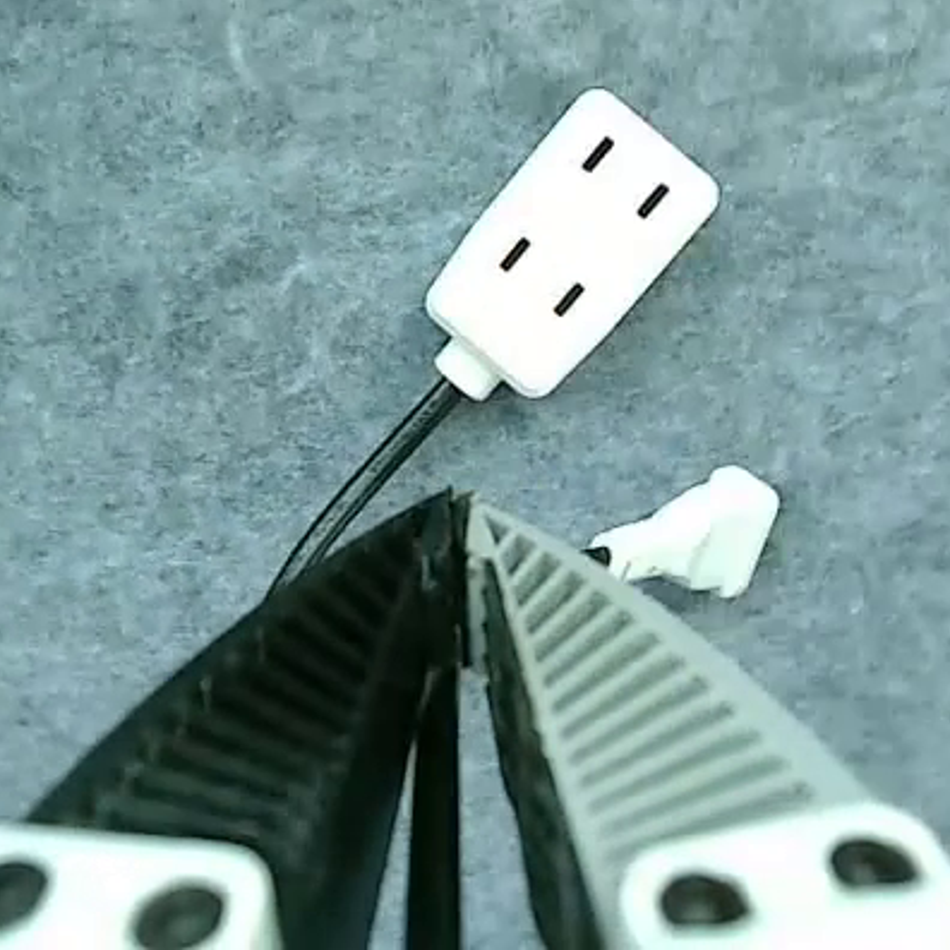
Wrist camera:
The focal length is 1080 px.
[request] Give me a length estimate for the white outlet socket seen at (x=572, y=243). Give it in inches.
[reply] 2.3 inches
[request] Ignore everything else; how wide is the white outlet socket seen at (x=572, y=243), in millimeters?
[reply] 30 millimeters
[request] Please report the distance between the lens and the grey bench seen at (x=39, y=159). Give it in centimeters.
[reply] 19.8 centimeters
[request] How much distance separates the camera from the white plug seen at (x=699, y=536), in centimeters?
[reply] 21.2 centimeters
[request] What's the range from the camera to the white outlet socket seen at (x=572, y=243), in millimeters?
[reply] 186 millimeters
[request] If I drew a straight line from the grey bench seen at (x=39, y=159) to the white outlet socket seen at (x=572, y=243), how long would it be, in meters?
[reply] 0.099 meters
